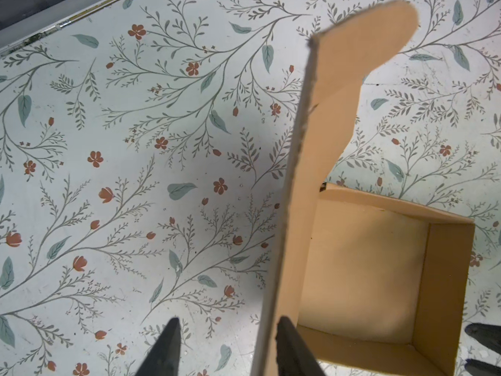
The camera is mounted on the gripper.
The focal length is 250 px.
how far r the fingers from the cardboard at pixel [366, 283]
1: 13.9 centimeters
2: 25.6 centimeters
2
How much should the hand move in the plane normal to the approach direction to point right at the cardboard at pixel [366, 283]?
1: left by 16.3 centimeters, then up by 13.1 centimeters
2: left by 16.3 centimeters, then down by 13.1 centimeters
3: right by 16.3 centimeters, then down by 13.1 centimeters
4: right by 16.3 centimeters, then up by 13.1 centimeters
3
